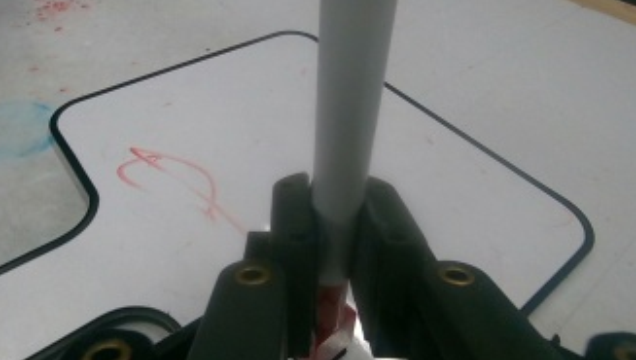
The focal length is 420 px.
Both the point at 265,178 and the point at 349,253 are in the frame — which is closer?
the point at 349,253

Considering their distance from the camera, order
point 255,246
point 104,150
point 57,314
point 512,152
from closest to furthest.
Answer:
point 255,246 < point 57,314 < point 104,150 < point 512,152

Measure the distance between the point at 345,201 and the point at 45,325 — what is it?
0.358 ft

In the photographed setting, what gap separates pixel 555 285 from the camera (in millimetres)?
159

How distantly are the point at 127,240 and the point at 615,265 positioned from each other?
7.45 inches

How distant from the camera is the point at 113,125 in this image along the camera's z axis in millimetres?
196

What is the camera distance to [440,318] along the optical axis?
0.209 feet

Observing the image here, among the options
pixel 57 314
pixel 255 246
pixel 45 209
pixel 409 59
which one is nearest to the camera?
pixel 255 246

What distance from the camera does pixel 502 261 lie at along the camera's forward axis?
0.16 m

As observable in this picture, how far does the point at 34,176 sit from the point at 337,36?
0.17 meters

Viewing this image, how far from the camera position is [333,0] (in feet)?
0.21

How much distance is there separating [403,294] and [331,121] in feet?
0.11

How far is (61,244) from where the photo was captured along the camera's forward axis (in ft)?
0.49

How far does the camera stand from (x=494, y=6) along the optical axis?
0.33 m

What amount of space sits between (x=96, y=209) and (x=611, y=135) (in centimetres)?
25.4

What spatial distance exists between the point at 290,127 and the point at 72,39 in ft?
0.51

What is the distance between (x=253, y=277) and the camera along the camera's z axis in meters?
0.07

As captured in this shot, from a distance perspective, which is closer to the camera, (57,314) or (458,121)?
(57,314)

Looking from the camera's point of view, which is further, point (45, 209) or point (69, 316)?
point (45, 209)

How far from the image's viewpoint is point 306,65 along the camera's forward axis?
0.24 metres

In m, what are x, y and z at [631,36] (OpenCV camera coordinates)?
(0.221, -0.102, 0.315)

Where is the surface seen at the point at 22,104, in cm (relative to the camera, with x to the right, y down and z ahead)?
(-14.9, -3.8, 20.6)

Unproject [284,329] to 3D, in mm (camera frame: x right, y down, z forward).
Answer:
(-5, 22, 60)
